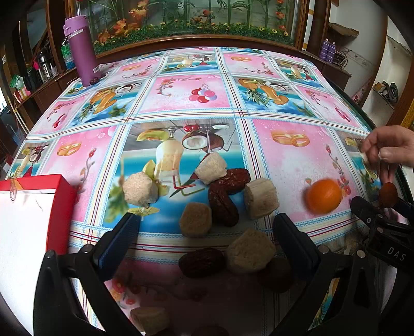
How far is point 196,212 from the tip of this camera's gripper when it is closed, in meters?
0.031

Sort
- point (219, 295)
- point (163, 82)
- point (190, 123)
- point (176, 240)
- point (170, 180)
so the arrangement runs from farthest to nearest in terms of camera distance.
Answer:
1. point (163, 82)
2. point (190, 123)
3. point (170, 180)
4. point (176, 240)
5. point (219, 295)

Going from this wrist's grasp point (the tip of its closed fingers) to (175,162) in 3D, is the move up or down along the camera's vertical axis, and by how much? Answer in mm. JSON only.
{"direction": "up", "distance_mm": 42}

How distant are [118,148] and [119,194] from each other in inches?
2.29

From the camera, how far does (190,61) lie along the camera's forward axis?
314 mm

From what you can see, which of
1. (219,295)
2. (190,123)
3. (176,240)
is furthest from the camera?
(190,123)

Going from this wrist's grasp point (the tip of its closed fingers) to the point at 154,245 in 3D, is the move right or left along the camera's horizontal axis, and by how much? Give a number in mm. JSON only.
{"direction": "left", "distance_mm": 36}

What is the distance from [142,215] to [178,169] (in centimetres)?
5.1

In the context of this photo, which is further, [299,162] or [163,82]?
[163,82]

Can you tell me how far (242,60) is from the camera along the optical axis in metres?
0.320

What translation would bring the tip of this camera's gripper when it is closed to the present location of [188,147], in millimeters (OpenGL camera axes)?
(-16, 57, -21)

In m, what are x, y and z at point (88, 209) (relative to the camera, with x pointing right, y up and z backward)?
(-0.105, -0.036, -0.112)

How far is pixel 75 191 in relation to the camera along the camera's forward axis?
118 millimetres

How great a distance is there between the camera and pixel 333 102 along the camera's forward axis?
241 mm

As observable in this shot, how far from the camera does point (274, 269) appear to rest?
0.075m

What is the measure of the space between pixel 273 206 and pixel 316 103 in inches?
10.14

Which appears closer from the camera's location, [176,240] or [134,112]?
[176,240]

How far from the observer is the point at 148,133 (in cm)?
16.4

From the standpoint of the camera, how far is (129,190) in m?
0.106

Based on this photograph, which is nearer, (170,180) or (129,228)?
(129,228)

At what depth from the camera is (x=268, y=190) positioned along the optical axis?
97 millimetres

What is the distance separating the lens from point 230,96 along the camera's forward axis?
0.210 meters

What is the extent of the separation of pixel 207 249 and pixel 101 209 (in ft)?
0.310

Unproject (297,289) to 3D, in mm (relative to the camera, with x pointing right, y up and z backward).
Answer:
(67, -87, -76)

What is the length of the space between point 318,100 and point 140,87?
0.345 m

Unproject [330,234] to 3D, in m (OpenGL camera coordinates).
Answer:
(0.110, -0.056, -0.098)

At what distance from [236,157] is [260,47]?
118.8 centimetres
